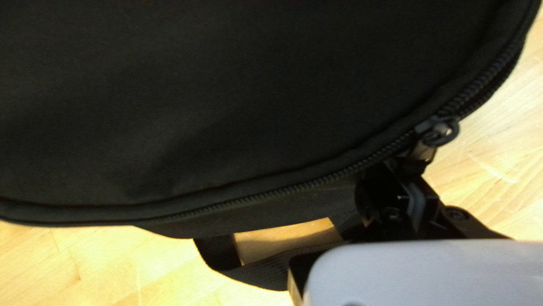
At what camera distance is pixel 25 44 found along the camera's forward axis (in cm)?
13.0

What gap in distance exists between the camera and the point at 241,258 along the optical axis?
0.722ft

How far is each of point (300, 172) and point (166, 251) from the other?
0.156 metres

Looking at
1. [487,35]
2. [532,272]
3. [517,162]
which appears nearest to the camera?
[532,272]

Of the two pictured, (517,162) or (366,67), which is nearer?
(366,67)

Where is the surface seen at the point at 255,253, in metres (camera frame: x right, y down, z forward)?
(-0.011, 0.070, 0.220)

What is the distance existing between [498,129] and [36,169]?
0.949 feet

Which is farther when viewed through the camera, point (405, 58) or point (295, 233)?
point (295, 233)

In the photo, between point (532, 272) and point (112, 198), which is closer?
point (532, 272)

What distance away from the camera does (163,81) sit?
125mm

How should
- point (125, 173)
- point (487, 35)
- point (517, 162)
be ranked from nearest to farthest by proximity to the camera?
point (487, 35) < point (125, 173) < point (517, 162)

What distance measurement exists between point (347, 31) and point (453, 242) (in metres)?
0.080

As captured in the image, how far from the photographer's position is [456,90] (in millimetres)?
105

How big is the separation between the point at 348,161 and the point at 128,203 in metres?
0.093

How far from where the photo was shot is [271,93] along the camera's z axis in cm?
11.9

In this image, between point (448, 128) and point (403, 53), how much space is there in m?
0.032

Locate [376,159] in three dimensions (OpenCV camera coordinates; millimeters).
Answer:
(41, 0, 114)

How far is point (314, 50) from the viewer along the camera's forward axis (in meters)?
0.115

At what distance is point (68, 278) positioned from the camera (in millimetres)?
229

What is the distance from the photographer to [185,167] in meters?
0.124

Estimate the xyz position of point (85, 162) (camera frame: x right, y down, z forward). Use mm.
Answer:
(-80, 2, 128)

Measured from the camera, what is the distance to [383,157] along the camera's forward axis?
0.114 meters

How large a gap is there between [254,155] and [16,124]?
0.107 m
